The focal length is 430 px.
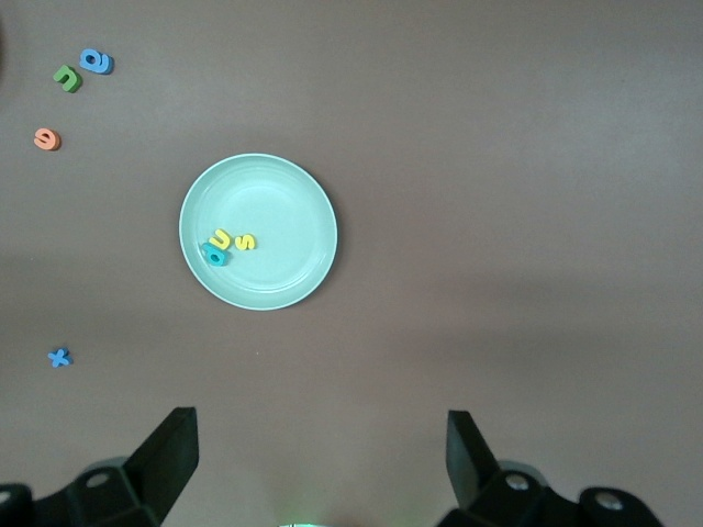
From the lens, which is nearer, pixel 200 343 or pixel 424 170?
pixel 424 170

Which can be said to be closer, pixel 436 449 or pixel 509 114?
pixel 509 114

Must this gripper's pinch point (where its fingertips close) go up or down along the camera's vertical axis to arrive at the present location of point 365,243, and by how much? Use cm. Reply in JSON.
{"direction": "up", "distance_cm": 8.9}

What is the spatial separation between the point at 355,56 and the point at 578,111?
283mm

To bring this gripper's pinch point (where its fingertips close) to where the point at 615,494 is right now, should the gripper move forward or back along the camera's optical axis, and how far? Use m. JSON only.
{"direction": "back", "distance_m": 0.067}

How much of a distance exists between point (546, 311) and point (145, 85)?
1.957ft

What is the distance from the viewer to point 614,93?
0.518 metres

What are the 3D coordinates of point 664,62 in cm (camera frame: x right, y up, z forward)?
(37.4, 24.6, 51.0)

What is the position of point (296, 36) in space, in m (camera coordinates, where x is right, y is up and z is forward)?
(-0.070, 0.275, 0.507)

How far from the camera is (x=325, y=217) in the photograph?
537 mm

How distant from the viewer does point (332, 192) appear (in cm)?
54.7

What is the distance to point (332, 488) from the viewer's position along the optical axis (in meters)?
0.642

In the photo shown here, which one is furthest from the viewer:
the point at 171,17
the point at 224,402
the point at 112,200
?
the point at 224,402

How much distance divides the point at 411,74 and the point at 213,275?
357 mm

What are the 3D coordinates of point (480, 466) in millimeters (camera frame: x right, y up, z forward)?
(34, -54, 114)

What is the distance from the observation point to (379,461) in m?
0.631

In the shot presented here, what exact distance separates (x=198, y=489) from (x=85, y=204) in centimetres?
44.8

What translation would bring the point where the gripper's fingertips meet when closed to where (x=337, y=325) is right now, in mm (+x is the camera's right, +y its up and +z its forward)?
(-12, -23, 422)

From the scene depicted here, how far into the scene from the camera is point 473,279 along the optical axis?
0.570m

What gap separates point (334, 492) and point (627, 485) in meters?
0.442

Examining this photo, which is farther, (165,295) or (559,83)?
(165,295)

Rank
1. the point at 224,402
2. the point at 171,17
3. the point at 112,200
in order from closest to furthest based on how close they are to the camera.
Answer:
the point at 171,17
the point at 112,200
the point at 224,402

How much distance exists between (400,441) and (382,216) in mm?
332

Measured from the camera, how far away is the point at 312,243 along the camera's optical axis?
55.4cm

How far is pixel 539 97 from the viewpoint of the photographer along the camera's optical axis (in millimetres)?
519

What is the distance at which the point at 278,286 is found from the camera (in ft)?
1.860

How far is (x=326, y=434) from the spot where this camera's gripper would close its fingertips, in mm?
497
